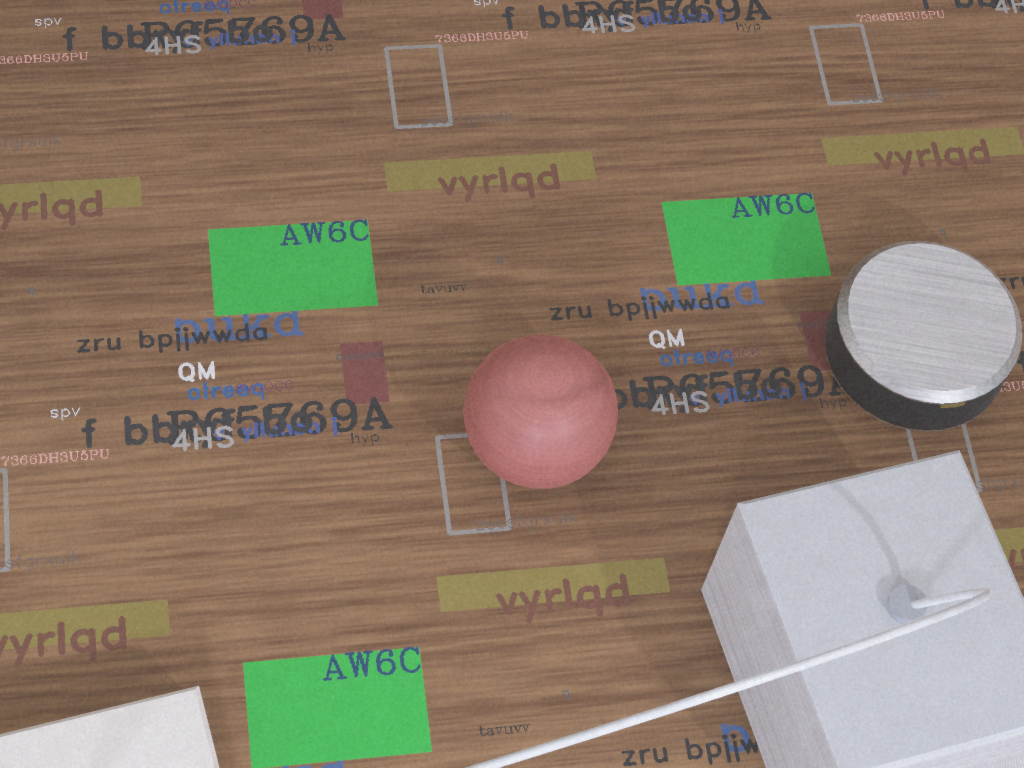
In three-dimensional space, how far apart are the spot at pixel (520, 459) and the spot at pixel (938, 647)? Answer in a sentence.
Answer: Going straight from the spot at pixel (520, 459) to the spot at pixel (938, 647) covers 19.1 cm.
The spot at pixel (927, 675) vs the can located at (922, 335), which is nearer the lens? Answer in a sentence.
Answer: Of the spot at pixel (927, 675) and the can located at (922, 335), the camera is closer to the spot at pixel (927, 675).
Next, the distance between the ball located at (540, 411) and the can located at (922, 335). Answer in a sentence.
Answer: The estimated distance from the can located at (922, 335) to the ball located at (540, 411) is 18.8 cm.
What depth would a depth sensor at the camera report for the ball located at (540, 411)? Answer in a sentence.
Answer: The ball located at (540, 411) lies at roughly 93.4 cm from the camera.
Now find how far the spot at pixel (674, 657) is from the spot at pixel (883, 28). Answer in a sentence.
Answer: Measured point to point, the spot at pixel (883, 28) and the spot at pixel (674, 657) are 36.3 cm apart.
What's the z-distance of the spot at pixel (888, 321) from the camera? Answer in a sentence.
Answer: The spot at pixel (888, 321) lies at roughly 100.4 cm from the camera.
